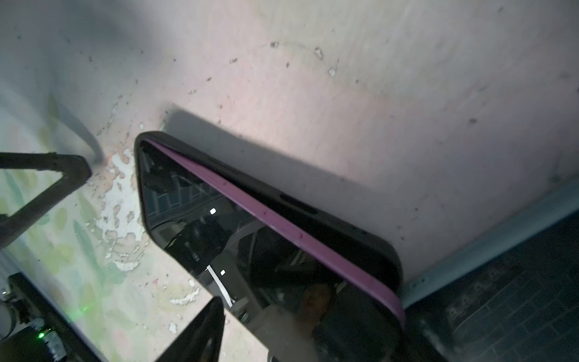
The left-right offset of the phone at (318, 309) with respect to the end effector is 0.4 inches to the right.
